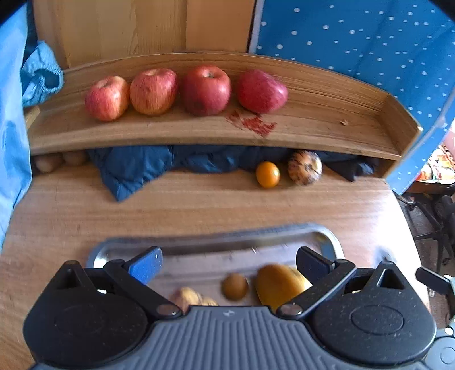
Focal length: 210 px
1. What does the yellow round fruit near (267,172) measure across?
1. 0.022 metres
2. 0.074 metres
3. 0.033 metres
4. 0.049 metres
3
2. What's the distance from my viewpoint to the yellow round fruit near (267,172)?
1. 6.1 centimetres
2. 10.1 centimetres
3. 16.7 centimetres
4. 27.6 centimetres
4
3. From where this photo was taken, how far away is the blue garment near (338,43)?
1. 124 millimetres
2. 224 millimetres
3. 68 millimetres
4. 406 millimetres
2
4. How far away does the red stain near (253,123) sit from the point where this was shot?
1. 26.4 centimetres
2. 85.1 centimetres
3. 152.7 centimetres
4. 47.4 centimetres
1
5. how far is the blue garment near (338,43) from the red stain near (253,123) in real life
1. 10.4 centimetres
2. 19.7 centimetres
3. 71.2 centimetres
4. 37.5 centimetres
2
